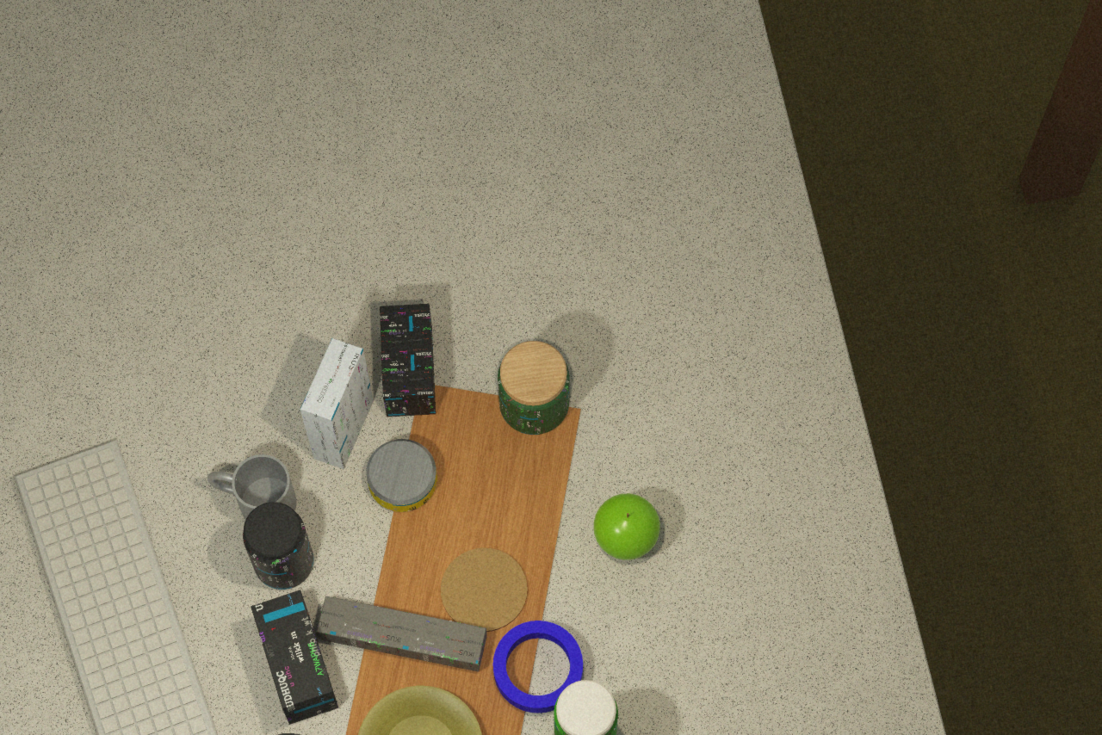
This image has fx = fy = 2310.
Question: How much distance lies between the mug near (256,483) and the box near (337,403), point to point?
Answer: It's about 0.20 m.

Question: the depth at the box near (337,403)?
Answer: It's roughly 2.69 m from the lens.

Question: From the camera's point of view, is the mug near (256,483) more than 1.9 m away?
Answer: yes

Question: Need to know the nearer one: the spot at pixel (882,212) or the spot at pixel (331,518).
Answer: The spot at pixel (331,518), by the look of it.

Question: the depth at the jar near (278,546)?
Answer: That's 2.66 m.

